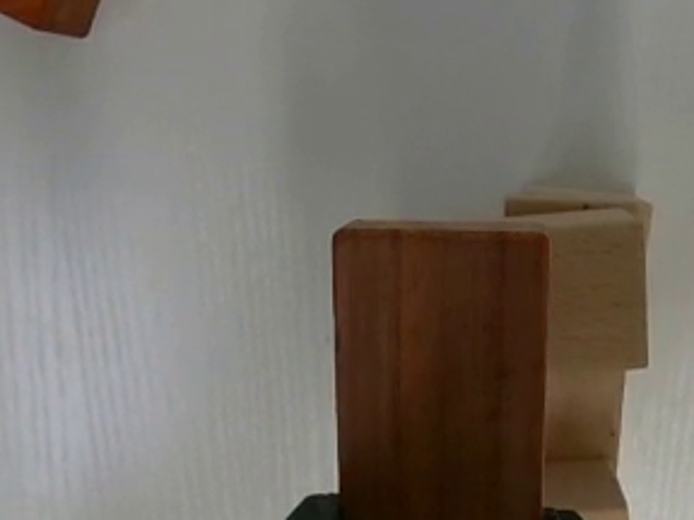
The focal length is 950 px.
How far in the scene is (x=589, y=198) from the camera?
0.744 feet

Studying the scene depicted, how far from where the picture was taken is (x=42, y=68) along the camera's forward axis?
267 mm

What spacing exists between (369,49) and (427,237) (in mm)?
135

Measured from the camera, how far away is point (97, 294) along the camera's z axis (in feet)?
0.900

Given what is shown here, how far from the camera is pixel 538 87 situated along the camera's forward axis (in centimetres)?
24.9

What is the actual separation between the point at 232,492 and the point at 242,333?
48 mm

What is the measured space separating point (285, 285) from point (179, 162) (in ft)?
0.140

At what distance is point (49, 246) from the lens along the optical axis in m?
0.274

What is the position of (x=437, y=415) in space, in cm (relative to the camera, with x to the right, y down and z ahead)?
(1.3, 2.2, 13.1)

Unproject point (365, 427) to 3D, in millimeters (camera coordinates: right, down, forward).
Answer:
(3, 24, 133)

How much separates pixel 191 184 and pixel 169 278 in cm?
2.7

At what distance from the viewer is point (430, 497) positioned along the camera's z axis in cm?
13.2

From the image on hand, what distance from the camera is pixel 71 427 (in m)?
0.281

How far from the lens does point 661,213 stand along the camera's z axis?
0.818 ft

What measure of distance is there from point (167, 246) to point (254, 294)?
1.05 inches

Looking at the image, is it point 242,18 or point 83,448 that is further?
point 83,448

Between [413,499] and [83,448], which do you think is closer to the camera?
[413,499]

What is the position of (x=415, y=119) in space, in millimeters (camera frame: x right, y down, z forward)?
(18, -36, 255)

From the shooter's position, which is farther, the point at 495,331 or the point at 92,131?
the point at 92,131

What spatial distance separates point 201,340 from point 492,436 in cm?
15.5

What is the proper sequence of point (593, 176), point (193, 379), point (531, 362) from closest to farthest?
point (531, 362)
point (593, 176)
point (193, 379)

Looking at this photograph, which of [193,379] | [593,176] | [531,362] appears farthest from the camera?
[193,379]

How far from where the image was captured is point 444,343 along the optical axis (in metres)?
0.130
